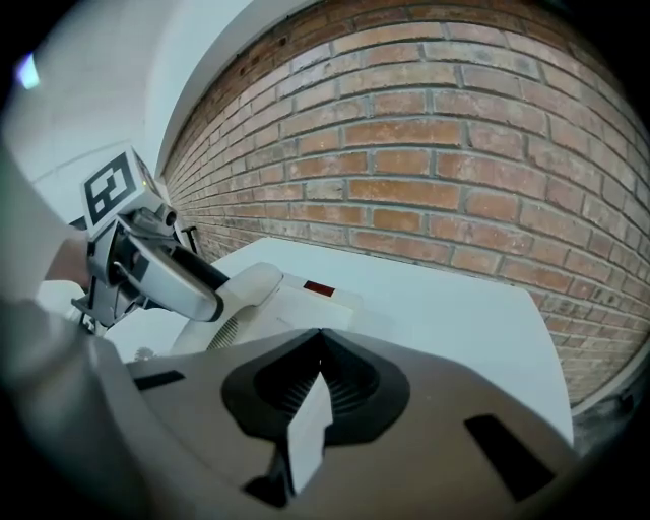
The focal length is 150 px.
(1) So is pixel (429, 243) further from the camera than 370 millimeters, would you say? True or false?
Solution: false
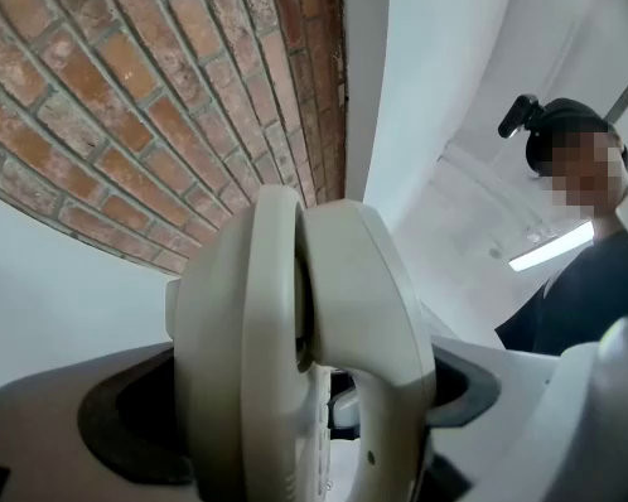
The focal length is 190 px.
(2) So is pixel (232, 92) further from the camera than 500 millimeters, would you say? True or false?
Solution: false
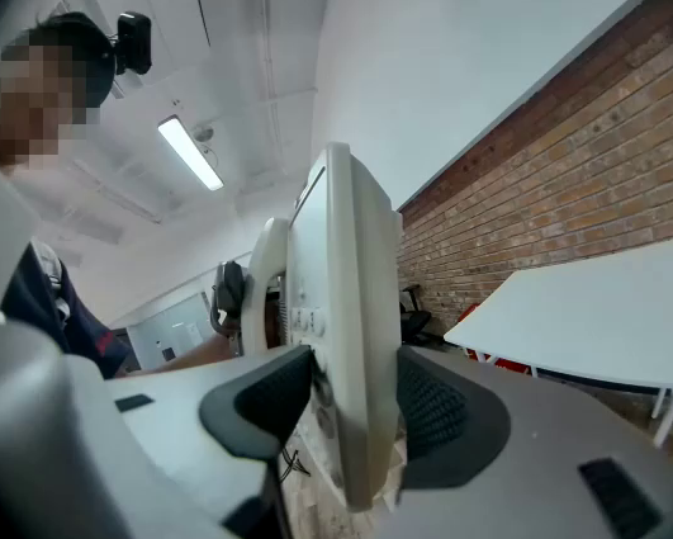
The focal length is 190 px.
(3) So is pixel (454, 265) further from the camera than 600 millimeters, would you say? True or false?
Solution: true
